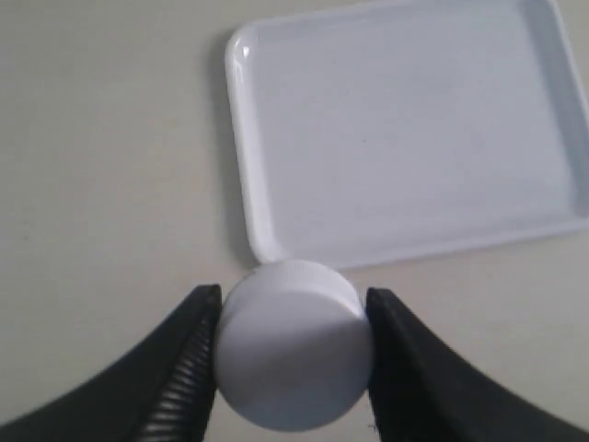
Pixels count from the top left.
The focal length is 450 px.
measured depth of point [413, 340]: 87 millimetres
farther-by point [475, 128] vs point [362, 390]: 272 millimetres
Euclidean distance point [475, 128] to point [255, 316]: 297 millimetres
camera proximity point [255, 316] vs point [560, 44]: Point [255, 316]
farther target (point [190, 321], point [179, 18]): Point [179, 18]
